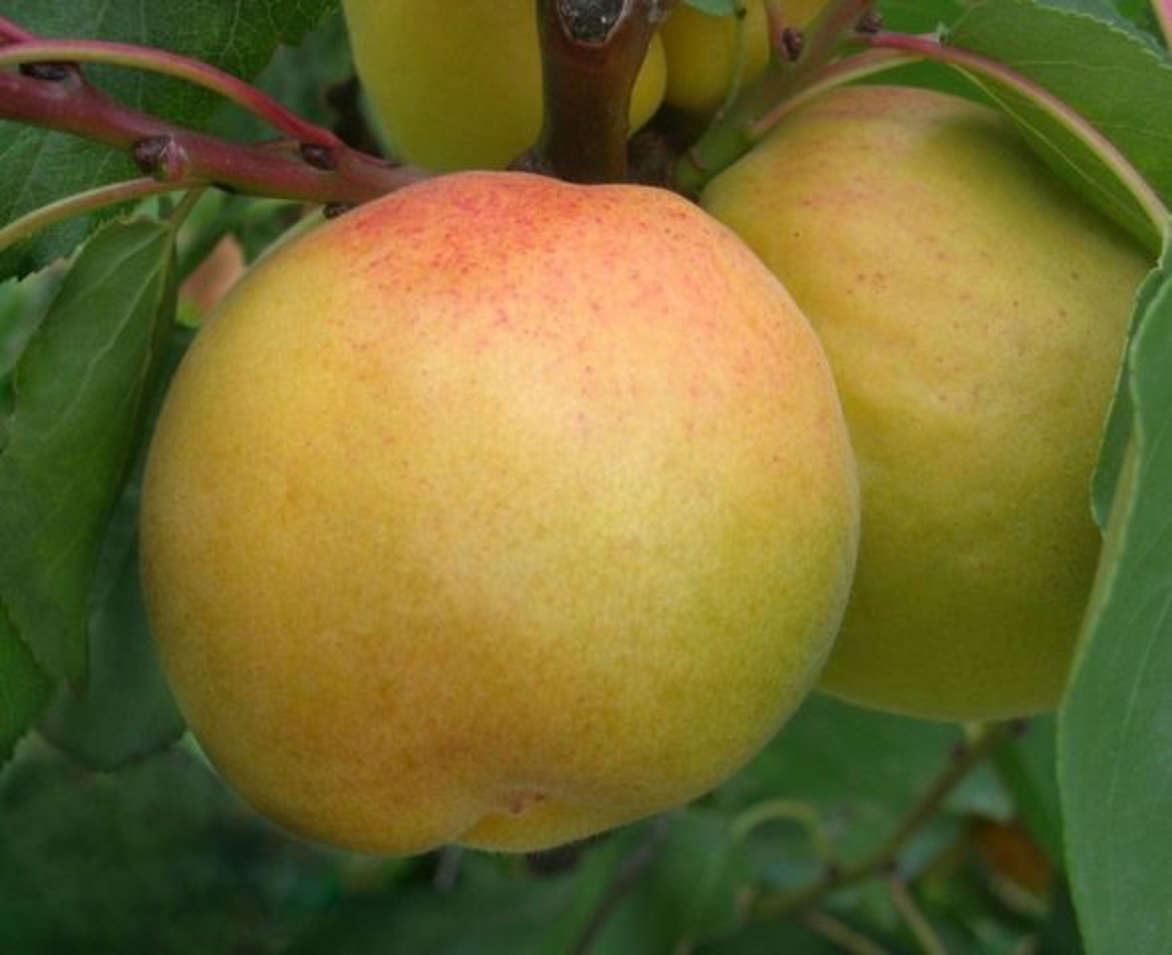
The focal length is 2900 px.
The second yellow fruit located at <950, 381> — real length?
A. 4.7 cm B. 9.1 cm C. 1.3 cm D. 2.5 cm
A
